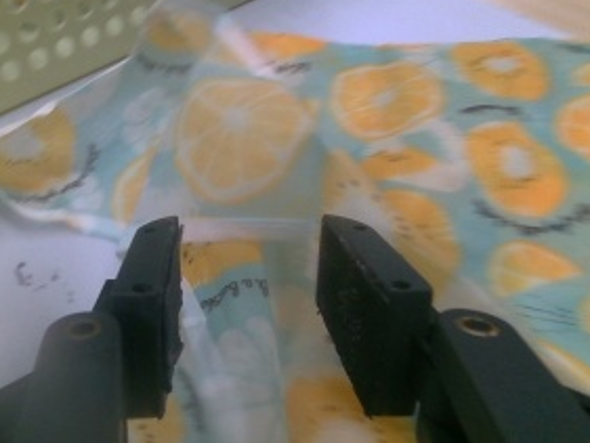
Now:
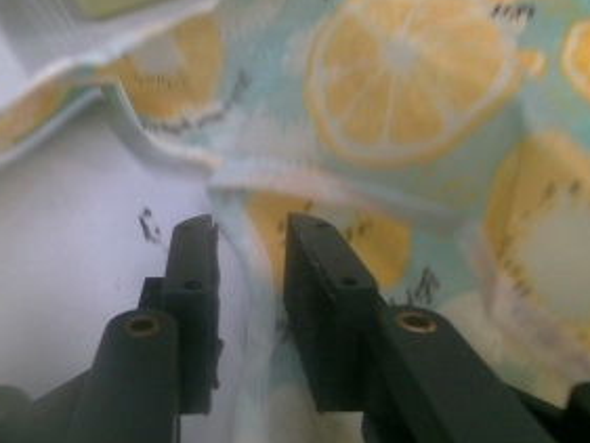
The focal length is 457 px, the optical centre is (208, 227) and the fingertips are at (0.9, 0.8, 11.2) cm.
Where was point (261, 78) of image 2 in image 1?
[107, 149]
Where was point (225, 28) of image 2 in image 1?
[73, 116]
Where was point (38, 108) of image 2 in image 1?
out of view
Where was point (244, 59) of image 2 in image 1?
[93, 137]
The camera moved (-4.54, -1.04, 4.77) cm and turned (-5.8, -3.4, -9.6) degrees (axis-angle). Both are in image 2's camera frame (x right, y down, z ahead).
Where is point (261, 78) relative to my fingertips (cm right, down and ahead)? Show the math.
Match in image 1: (107, 149)
Lens distortion: small
With the camera's turn undone = (107, 149) rotated by (5.8, 3.4, 9.6) degrees = (151, 88)
Disparity in x = 151 - 261 = -110 px
Pixels from centre = 151 - 208 = -57 px
Depth = (focal length * move right - pixels from centre * move ahead) / disparity = (457 * (-4.54) - (-57) * 4.77) / (-110) = (-2074.78 - (-271.89)) / (-110) = -1802.89 / (-110) = 16.4 cm
Right of the camera = (x - centre x) * depth / focal length = (261 - 208) * 16.4 / 457 = 1.9 cm
Down from the camera = (y - centre y) * depth / focal length = (78 - 227) * 16.4 / 457 = -5.3 cm
From the fingertips = (right, down, depth) - fingertips = (1.9, -5.3, 16.4) - (0.9, 0.8, 11.2) = (1.0, -6.1, 5.2) cm
Would closing now pinch that exact spot? no
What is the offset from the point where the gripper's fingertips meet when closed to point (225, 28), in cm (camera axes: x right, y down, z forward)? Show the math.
Match in image 1: (73, 116)
Lens distortion: small
With the camera's turn undone = (73, 116) rotated by (5.8, 3.4, 9.6) degrees = (123, 48)
Disparity in x = 123 - 225 = -102 px
Pixels from centre = 123 - 208 = -85 px
Depth = (focal length * move right - pixels from centre * move ahead) / disparity = (457 * (-4.54) - (-85) * 4.77) / (-102) = (-2074.78 - (-405.45)) / (-102) = -1669.33 / (-102) = 16.4 cm
Right of the camera = (x - centre x) * depth / focal length = (225 - 208) * 16.4 / 457 = 0.6 cm
Down from the camera = (y - centre y) * depth / focal length = (28 - 227) * 16.4 / 457 = -7.1 cm
From the fingertips = (right, down, depth) - fingertips = (0.6, -7.1, 16.4) - (0.9, 0.8, 11.2) = (-0.3, -7.9, 5.2) cm
Would closing now pinch that exact spot? no
